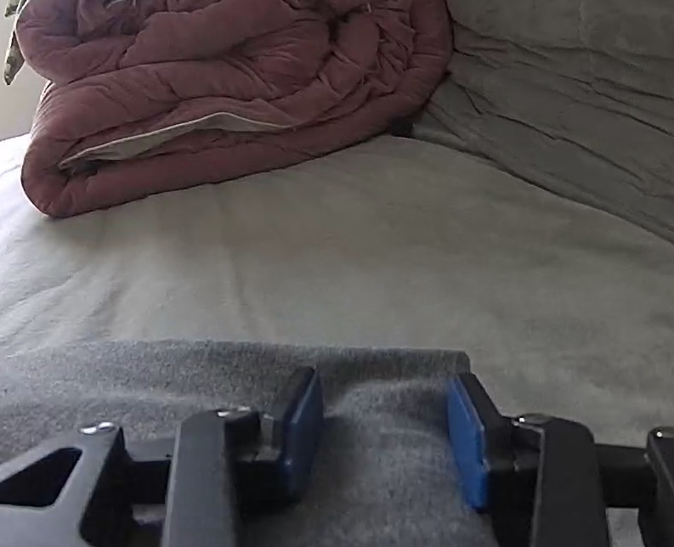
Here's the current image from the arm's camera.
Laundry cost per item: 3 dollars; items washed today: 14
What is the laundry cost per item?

The laundry cost is 3 dollars per item.

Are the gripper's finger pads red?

No, they are blue.

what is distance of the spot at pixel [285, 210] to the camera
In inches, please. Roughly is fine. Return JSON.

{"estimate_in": 21}

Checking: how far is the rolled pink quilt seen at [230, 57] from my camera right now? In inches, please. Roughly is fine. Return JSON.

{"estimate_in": 26}

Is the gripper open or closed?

It is open.

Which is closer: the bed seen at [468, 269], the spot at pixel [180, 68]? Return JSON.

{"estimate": "bed seen at [468, 269]"}

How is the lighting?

The lighting is soft and somewhat dim, brighter toward the left.

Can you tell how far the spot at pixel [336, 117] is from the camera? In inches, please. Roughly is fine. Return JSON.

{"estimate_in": 27}

